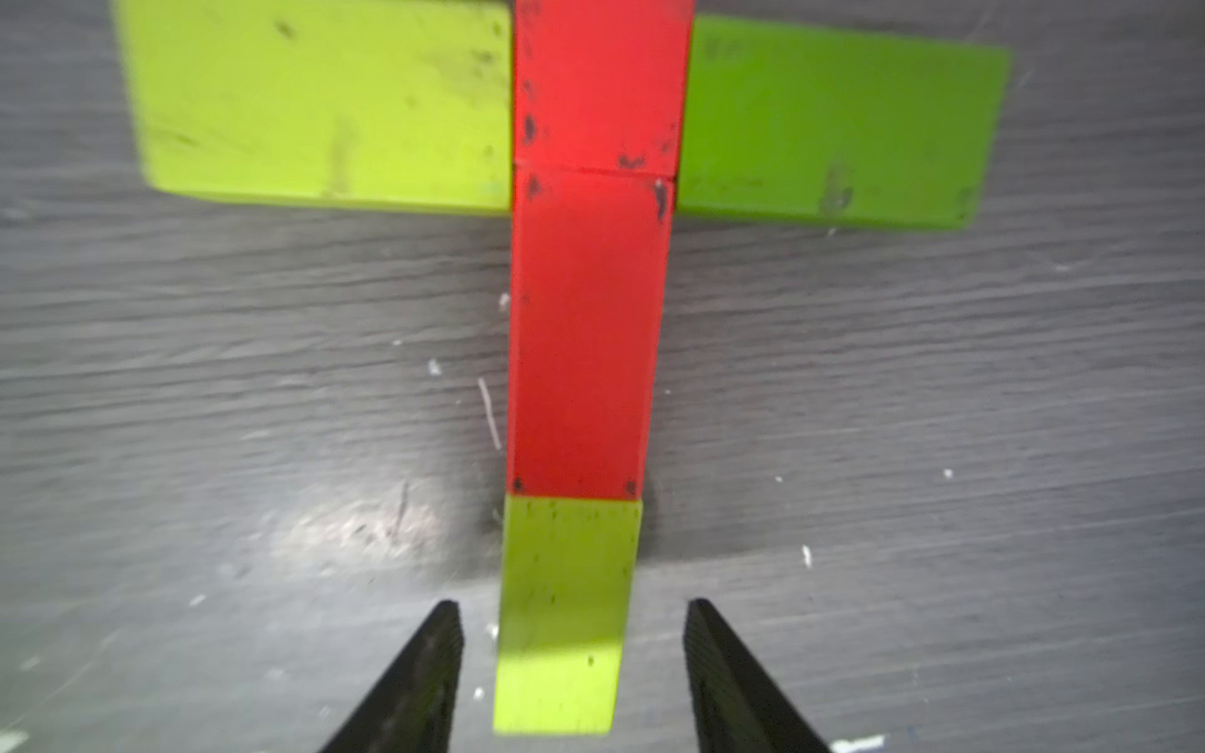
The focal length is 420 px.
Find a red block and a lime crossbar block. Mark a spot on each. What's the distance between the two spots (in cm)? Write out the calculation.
Red block: at (592, 221), depth ≈ 7.4 cm
Lime crossbar block: at (838, 127), depth ≈ 7.8 cm
Offset across the image ≈ 4.9 cm
Depth offset = 7.8 − 7.4 = 0.4 cm
Straight-line distance = √(offset across the image² + depth offset²) = √(4.9² + 0.4²) = 4.9 cm
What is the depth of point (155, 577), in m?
0.102
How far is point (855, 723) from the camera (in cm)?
12.7
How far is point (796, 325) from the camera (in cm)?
9.8
